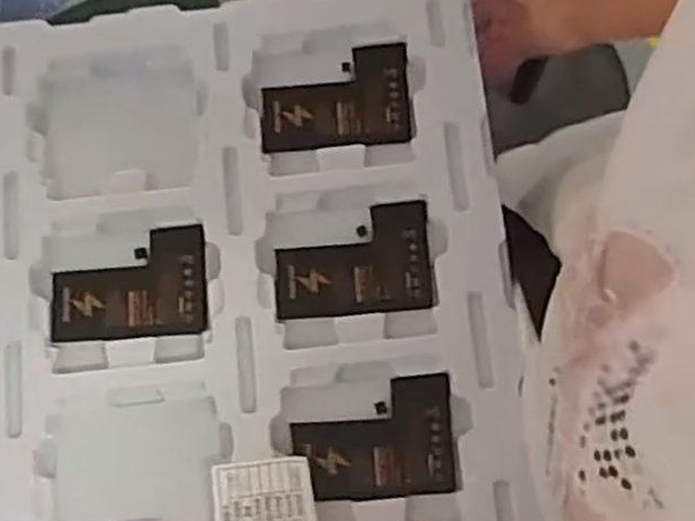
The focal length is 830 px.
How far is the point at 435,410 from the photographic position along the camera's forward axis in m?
0.422

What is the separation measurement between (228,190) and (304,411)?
123 millimetres

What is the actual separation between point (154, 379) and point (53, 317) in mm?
66

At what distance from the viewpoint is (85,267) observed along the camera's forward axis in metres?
0.445

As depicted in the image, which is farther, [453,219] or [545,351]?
[453,219]

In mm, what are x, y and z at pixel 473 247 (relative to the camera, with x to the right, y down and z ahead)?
(65, -7, 434)

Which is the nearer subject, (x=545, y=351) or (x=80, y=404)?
(x=545, y=351)

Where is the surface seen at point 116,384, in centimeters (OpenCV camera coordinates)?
(-11.8, 6.3, 42.3)

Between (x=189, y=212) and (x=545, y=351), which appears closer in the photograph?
(x=545, y=351)

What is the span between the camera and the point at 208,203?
44.1 centimetres

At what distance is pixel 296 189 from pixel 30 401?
17.4cm

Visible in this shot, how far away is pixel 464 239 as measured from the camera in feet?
1.431

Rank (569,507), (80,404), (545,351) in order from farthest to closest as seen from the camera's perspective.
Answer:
1. (80,404)
2. (545,351)
3. (569,507)

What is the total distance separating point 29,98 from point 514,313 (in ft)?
0.961

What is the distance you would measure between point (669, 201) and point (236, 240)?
0.789 ft

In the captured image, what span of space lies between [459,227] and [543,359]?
3.39 inches

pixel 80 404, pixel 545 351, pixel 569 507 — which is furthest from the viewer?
pixel 80 404

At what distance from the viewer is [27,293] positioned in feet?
1.417

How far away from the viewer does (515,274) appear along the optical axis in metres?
0.435

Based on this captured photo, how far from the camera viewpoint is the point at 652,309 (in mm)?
244

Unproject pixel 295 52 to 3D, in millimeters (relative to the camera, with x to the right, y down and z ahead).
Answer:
(-29, -117, 465)

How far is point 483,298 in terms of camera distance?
0.429 m

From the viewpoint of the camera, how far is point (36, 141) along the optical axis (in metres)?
0.457
